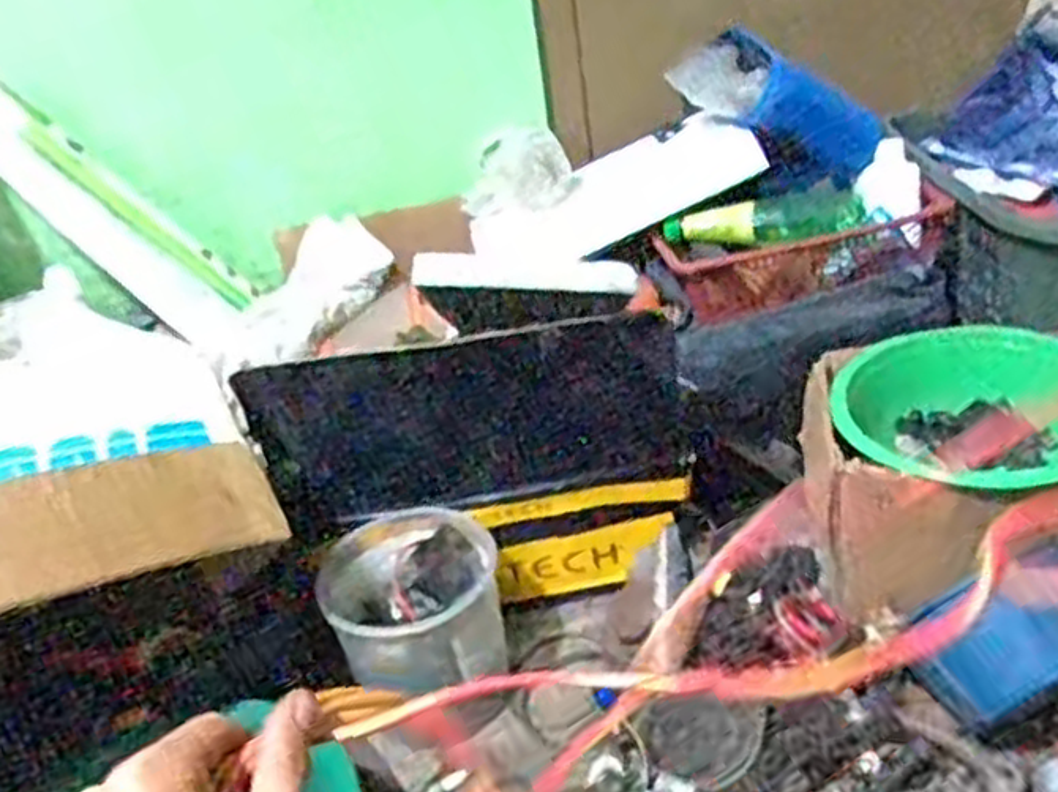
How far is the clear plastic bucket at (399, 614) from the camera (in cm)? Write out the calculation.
Endpoints: (315, 598), (501, 598)
Real span ≈ 18.1 cm
Apparent span = 501 − 315 = 186 px
Focal length ≈ 1040 px
Depth = focal length × real span / apparent span = 1040 × 18.1 / 186 = 101.2 cm
